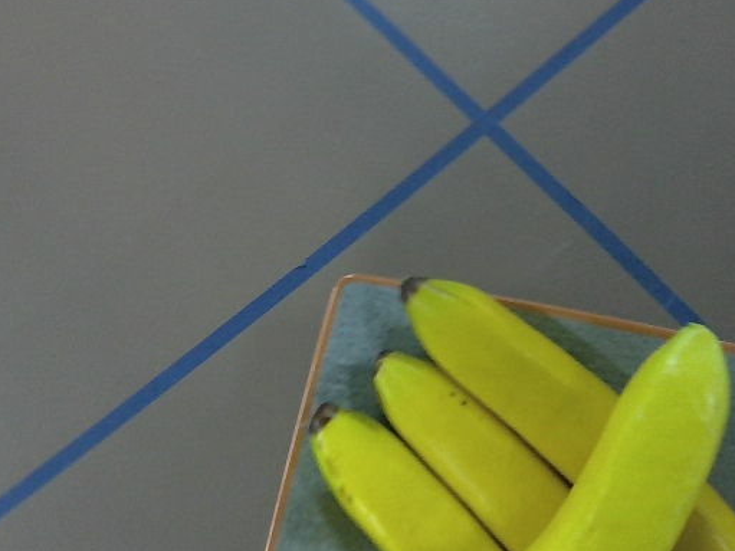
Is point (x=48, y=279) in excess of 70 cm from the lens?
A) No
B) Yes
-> A) No
